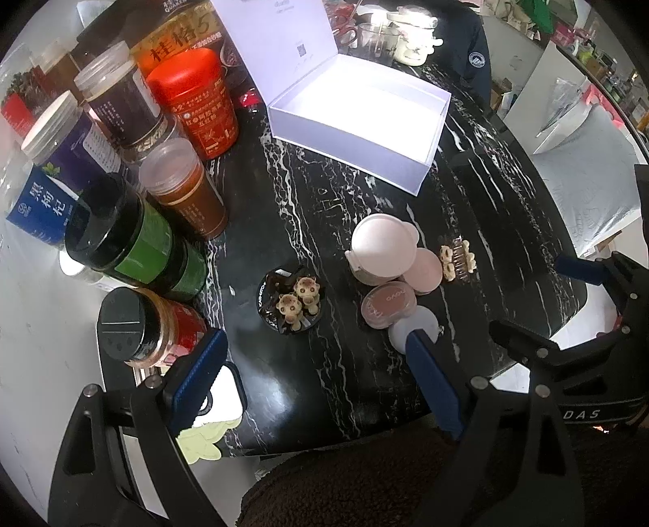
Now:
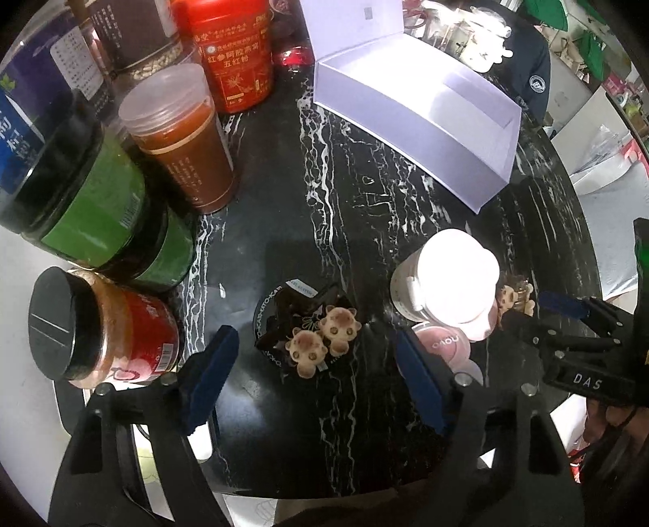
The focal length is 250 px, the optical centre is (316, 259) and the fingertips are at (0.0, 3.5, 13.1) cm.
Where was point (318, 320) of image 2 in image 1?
[293, 289]
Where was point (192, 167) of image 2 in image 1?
[197, 209]
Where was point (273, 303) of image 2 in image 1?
[266, 287]
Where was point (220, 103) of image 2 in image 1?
[202, 153]
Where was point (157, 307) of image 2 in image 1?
[189, 309]
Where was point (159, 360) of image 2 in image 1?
[195, 344]
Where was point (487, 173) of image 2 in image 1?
[413, 164]
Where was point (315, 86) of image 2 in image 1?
[271, 124]
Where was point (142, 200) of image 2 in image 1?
[171, 236]
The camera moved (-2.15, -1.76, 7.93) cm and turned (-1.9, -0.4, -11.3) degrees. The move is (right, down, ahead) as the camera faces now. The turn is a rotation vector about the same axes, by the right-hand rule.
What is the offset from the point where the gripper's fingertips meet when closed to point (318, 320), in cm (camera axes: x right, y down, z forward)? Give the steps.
Same point in image 1: (293, 289)
Lens distortion: small
Without the rotation = (293, 289) rotated by (1.9, 0.4, 11.3) degrees = (290, 276)
Parallax in y = 276 - 320 = -44 px
Pixels from centre = 276 - 259 = 17 px
Depth = (focal length × move down - pixels from centre × move ahead) / parallax = (250 × (-1.76) - 17 × 7.93) / (-44) = (-440 - 134.81) / (-44) = -574.81 / (-44) = 13.1 cm
Right of the camera = (x - centre x) × depth / focal length = (318 - 316) × 13.1 / 250 = 0.1 cm
Down from the camera = (y - centre y) × depth / focal length = (320 - 259) × 13.1 / 250 = 3.2 cm
Offset = (right, down, depth) - fingertips = (0.1, 3.2, 13.1) - (0.0, 3.5, 13.1) = (0.1, -0.3, 0.0) cm
Between the fingers? yes
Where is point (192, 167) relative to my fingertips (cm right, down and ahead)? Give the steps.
Same point in image 1: (197, 209)
Lens distortion: noticeable, but triangulation still works here
Without the rotation = (197, 209) rotated by (1.9, 0.4, 11.3) degrees = (211, 178)
Parallax in x = 211 - 192 = 19 px
Pixels from centre = 211 - 316 = -105 px
Depth = (focal length × move right - pixels from centre × move ahead) / parallax = (250 × (-2.15) - (-105) × 7.93) / 19 = (-537.5 - (-832.65)) / 19 = 295.15 / 19 = 15.5 cm
Right of the camera ≈ -8.9 cm
Down from the camera ≈ -6.6 cm
Offset = (right, down, depth) - fingertips = (-8.9, -6.6, 15.5) - (0.0, 3.5, 13.1) = (-8.9, -10.1, 2.4) cm
Between the fingers? no
